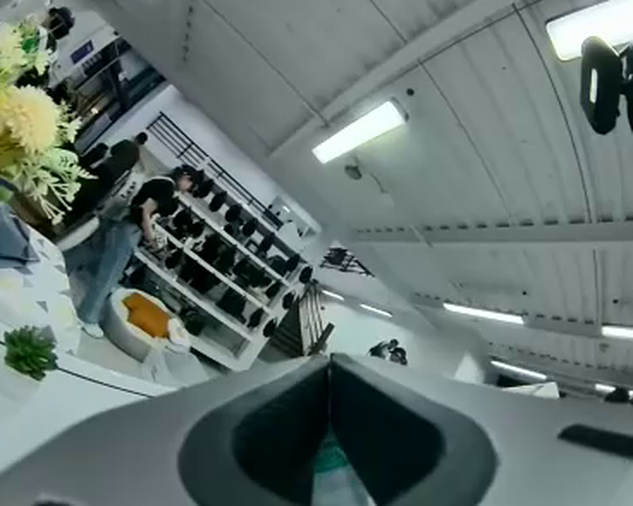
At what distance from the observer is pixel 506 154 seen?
1606mm

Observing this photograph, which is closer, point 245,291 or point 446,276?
point 245,291

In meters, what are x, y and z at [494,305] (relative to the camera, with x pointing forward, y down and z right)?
(3.616, 0.882, 2.808)

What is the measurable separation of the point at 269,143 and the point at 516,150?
3.06 meters

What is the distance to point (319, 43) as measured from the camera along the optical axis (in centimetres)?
170.3

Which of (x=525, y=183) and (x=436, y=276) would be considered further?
(x=436, y=276)

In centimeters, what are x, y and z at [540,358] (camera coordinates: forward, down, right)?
(418.4, 229.6, 458.5)

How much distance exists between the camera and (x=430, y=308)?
489.3 cm

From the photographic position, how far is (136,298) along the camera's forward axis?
2202 mm

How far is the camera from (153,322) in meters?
2.06

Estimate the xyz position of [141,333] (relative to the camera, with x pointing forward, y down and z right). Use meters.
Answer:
(1.875, 0.673, -1.417)

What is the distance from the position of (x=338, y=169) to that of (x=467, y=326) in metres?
4.35

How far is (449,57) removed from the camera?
4.176 ft

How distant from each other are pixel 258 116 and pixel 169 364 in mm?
2953

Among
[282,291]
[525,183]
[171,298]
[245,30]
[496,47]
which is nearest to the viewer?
[496,47]

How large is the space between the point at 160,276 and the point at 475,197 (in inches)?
130.37

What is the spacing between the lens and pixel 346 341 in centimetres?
613.4

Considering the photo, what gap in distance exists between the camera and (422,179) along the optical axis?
95.52 inches

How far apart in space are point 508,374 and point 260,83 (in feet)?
23.89

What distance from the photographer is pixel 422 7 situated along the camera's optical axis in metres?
1.09

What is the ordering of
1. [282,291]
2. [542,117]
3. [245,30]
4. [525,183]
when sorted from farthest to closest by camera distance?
[282,291]
[245,30]
[525,183]
[542,117]

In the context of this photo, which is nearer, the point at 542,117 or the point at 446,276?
the point at 542,117

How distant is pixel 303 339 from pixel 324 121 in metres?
5.51
